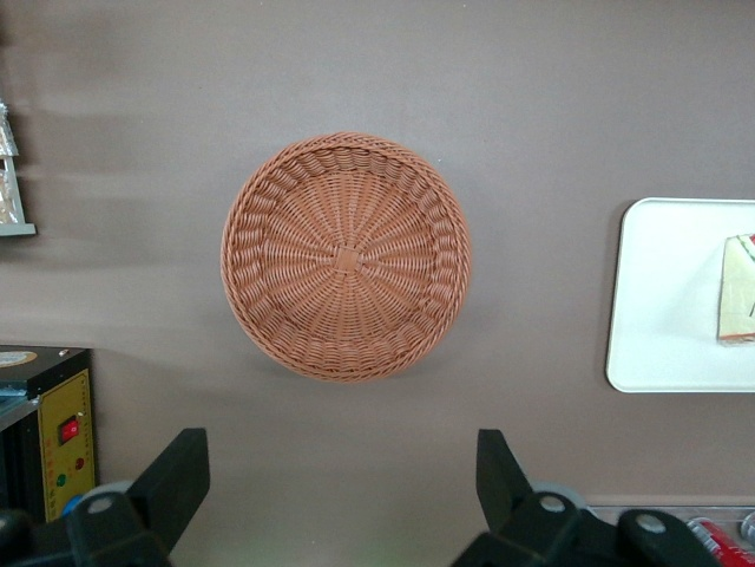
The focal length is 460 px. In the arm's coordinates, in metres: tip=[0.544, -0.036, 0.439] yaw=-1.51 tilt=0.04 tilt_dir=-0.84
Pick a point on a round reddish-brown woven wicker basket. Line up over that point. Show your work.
Round reddish-brown woven wicker basket: at (345, 260)
Going straight down, the gripper lands at: (358, 284)
Gap right in the picture ≈ -0.016 m
Gap up in the picture ≈ 0.031 m
Picture right, in the arm's axes = (cos(yaw), sin(yaw)) = (cos(-1.51), sin(-1.51)) = (0.061, -0.998)
Picture up, in the arm's axes = (-sin(yaw), cos(yaw)) = (0.998, 0.061)
Move = gap right × picture right + gap up × picture up = -0.016 × (0.061, -0.998) + 0.031 × (0.998, 0.061) = (0.030, 0.018) m
Target = tip + move = (0.544, -0.036) + (0.030, 0.018) = (0.574, -0.018) m
Length of the move = √(0.030² + 0.018²) = 0.035 m
Lined up before the move (within 0.02 m)? 0.035 ≥ 0.02, so no
